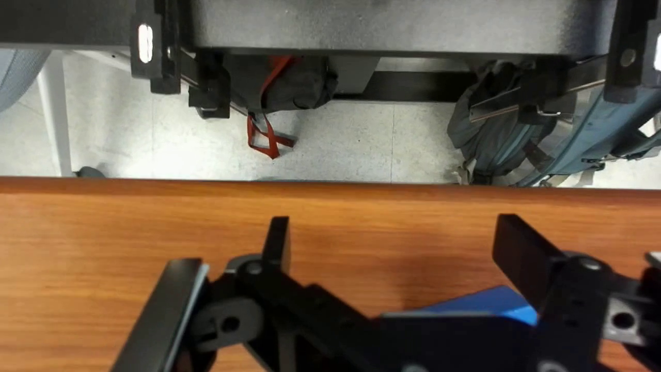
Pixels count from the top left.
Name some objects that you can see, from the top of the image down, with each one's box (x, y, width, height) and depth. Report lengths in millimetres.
- gray chair: [0, 49, 75, 128], 519 mm
- black bag: [223, 55, 114, 104], 752 mm
- gray backpack: [448, 64, 213, 123], 686 mm
- blue box: [416, 286, 121, 40], 202 mm

